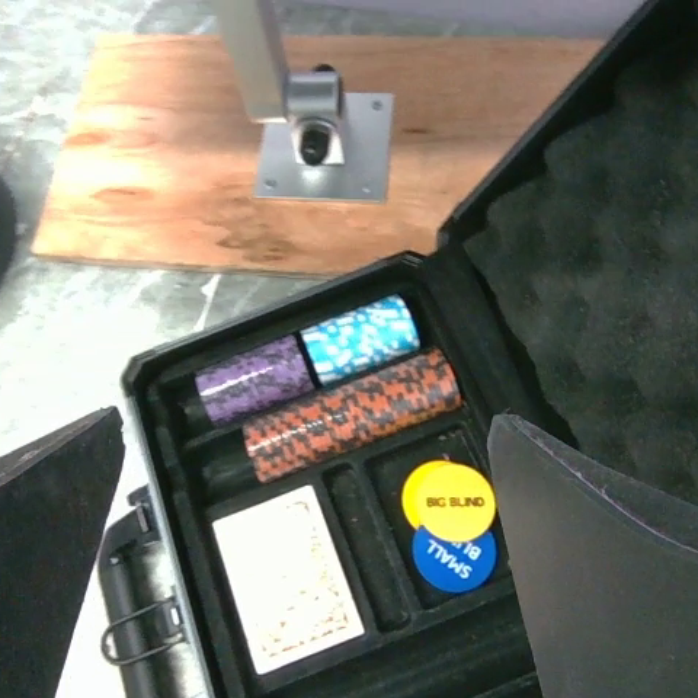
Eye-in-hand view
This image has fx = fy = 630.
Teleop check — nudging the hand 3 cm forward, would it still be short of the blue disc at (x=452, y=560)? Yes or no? yes
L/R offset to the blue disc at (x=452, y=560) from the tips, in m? right by 0.080 m
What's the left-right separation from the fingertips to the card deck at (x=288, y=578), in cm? left by 1.7 cm
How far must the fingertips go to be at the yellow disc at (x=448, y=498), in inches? around 10.2 in
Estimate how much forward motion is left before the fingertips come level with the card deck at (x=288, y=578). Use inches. around 2.1 in
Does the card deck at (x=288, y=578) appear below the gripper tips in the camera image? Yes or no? yes
